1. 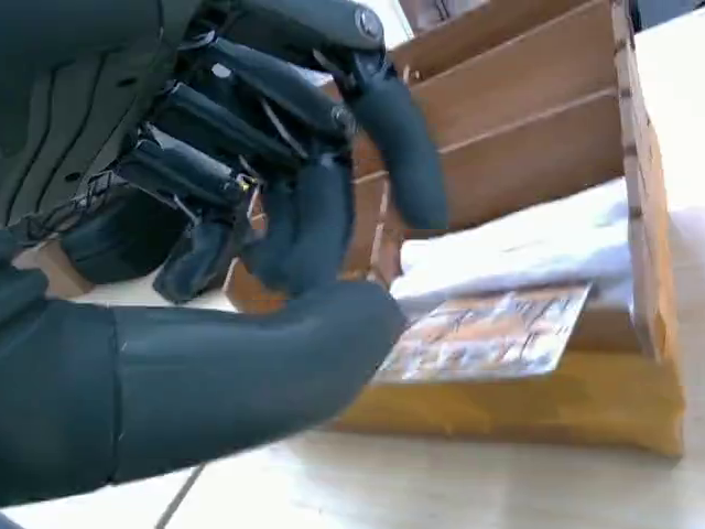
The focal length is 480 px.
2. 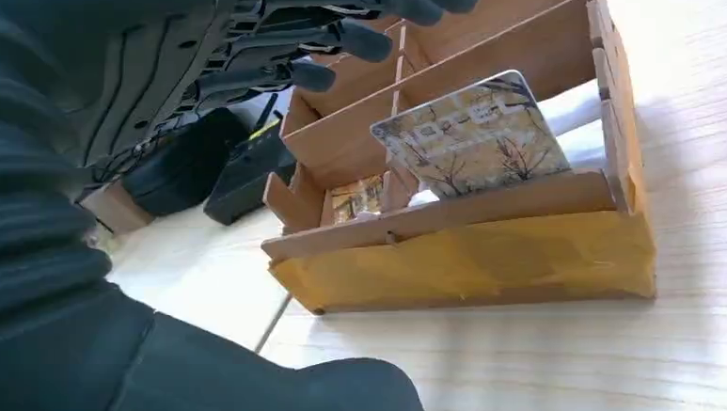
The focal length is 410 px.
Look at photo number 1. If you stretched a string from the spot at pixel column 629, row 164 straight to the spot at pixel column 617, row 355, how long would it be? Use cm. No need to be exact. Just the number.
6
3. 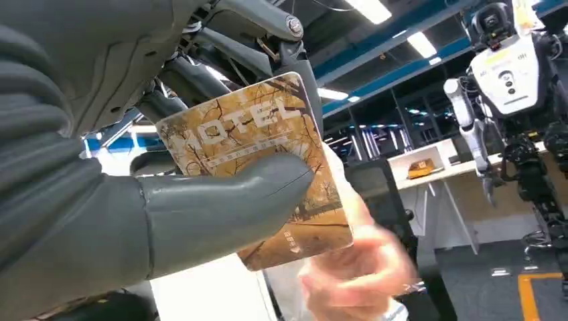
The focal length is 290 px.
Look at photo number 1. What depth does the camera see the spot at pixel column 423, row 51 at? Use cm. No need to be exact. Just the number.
24
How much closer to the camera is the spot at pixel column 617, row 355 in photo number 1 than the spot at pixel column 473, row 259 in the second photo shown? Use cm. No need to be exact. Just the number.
4
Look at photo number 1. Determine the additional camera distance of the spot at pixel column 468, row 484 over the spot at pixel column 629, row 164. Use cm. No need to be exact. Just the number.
3
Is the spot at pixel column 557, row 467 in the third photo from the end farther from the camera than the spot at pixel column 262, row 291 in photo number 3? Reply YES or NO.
NO.
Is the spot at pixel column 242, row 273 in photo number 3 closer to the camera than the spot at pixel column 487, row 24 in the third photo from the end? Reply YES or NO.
NO.
